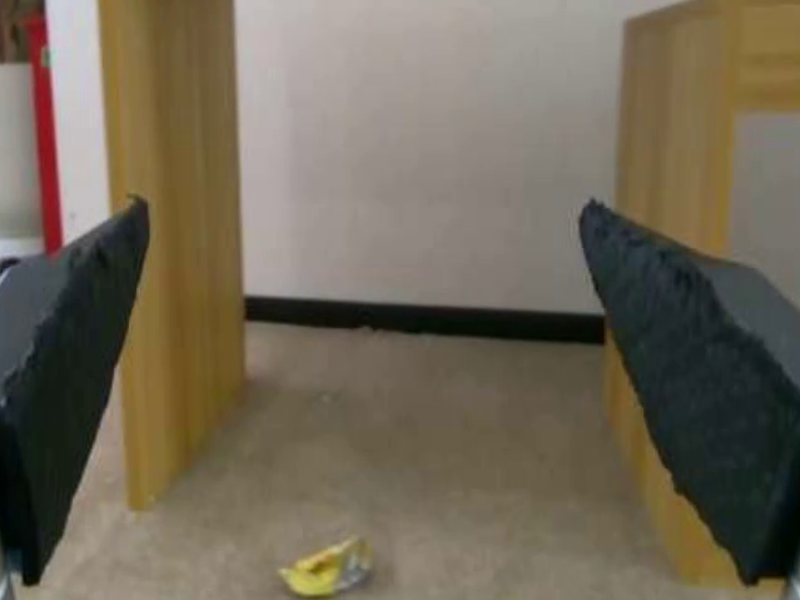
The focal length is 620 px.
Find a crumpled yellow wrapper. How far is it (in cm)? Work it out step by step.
Position in the image: (327, 566)
Edge pixels: (288, 589), (371, 554)
Apparent size = √((371 - 288)² + (589 - 554)²) = 90 px
Actual size ≈ 11.0 cm
Distance = focal length × actual size / apparent size = 620 × 11.0 / 90 = 75.8 cm
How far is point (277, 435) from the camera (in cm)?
104.9
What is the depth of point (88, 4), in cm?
153.3
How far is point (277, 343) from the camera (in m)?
1.407
